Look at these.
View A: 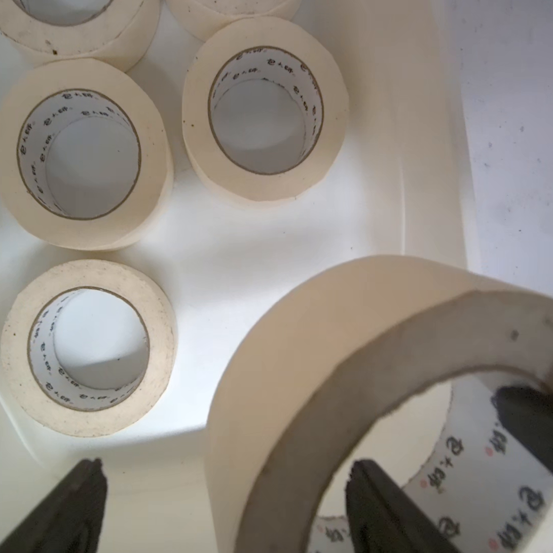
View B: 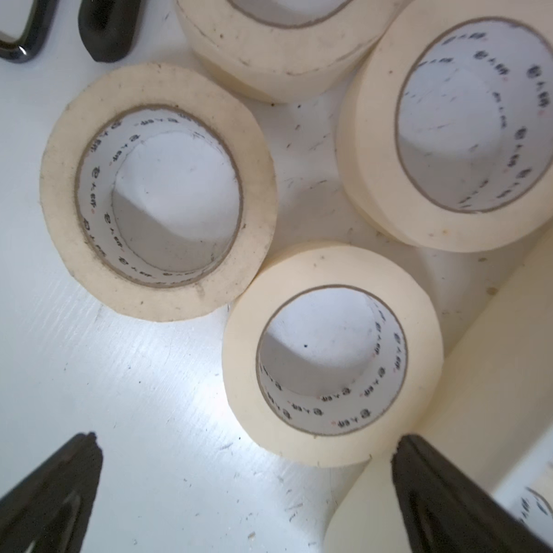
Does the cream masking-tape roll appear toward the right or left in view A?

left

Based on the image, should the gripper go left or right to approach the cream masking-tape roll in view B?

left

